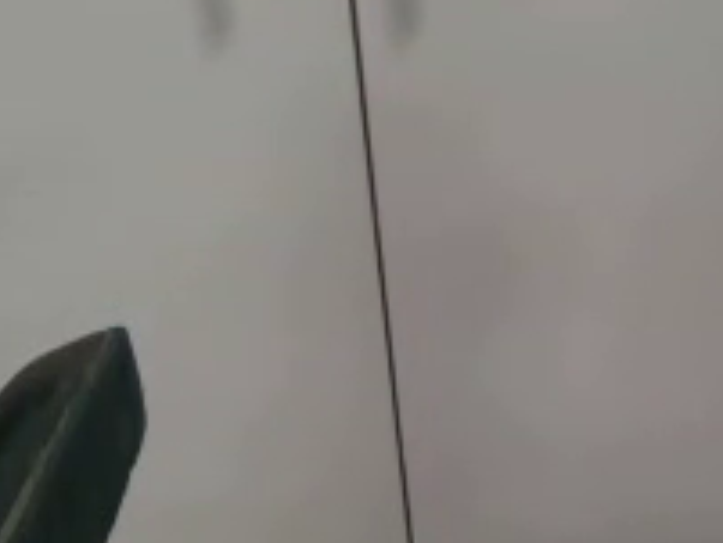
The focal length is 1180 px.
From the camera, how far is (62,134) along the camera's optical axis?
1.905ft

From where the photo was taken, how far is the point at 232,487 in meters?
0.727

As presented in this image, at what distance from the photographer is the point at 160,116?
0.575 meters

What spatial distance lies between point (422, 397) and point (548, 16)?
24.0cm

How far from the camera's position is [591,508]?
0.738m

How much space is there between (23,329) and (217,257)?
116mm

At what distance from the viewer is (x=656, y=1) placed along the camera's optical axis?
53.3cm

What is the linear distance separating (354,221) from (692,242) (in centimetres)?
17.7

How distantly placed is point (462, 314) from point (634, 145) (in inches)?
5.30

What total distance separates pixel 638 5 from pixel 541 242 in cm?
13.4

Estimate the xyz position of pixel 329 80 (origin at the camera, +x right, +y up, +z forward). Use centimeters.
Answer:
(-1.3, 8.7, 56.2)

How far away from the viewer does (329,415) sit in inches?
27.20

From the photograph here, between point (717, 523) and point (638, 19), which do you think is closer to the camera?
point (638, 19)

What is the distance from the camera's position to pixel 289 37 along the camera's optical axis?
55.0 cm

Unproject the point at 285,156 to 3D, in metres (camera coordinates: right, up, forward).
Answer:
(-0.035, 0.055, 0.587)

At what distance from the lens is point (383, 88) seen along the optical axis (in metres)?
0.564

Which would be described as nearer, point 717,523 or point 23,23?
point 23,23

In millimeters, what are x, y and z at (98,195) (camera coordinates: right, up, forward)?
(-126, 36, 601)

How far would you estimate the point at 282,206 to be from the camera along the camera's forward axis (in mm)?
604

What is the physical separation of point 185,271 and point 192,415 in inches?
4.10
